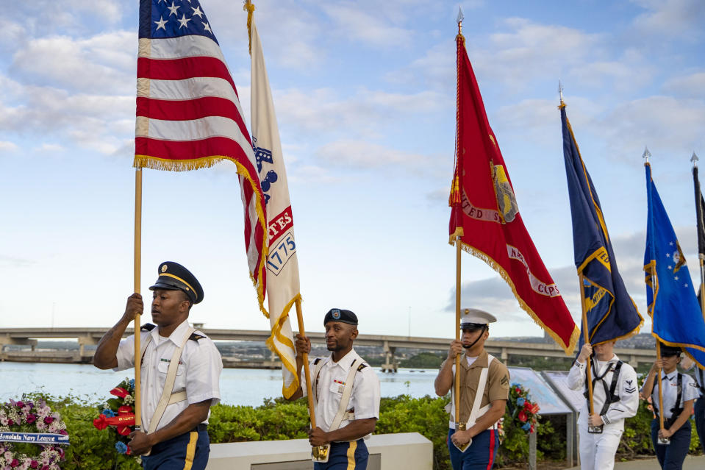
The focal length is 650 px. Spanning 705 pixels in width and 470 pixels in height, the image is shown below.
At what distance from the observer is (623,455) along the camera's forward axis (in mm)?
10867

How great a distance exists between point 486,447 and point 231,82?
139 inches

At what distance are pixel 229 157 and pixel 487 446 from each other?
123 inches

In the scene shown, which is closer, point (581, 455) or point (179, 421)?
point (179, 421)

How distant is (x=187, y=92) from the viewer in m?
4.65

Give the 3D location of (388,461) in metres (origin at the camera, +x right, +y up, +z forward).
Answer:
(0.38, -2.39, 6.85)

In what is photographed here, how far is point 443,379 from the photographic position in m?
5.46

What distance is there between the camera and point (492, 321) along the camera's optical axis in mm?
5801

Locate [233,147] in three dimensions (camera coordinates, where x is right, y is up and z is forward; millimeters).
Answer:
(-837, 615, 4566)

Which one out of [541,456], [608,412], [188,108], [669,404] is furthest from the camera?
[541,456]

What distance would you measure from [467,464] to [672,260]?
501 centimetres

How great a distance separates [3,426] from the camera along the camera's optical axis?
502 centimetres

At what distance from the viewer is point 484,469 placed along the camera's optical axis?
534cm

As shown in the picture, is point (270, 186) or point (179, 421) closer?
point (179, 421)

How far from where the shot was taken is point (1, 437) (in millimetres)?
4801

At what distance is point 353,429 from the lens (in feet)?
15.0

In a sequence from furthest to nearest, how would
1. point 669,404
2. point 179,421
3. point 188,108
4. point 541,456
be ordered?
point 541,456, point 669,404, point 188,108, point 179,421

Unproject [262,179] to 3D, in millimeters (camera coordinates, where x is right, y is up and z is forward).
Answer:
(-678, 417, 4910)

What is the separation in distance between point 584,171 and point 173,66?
4.82m

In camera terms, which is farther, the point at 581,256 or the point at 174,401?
the point at 581,256

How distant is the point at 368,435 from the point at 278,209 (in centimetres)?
178

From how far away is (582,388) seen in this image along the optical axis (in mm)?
7266

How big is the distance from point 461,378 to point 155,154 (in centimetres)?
315
